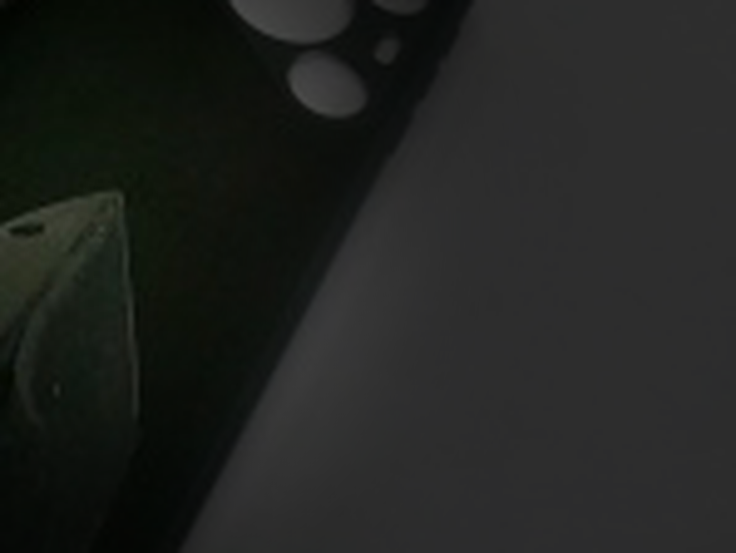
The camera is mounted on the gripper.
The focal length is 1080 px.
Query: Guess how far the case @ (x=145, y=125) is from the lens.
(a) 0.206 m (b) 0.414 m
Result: (a)
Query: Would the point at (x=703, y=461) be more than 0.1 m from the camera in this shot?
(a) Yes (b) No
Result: (a)
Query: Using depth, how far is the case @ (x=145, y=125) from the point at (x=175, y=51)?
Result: 0.020 m
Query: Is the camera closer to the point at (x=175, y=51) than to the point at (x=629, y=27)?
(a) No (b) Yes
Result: (b)
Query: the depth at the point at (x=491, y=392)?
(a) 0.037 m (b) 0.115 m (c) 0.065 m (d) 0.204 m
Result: (d)
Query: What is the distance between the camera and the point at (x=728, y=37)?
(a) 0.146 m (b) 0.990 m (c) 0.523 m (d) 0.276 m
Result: (d)
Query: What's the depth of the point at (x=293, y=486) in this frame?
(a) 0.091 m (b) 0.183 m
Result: (b)
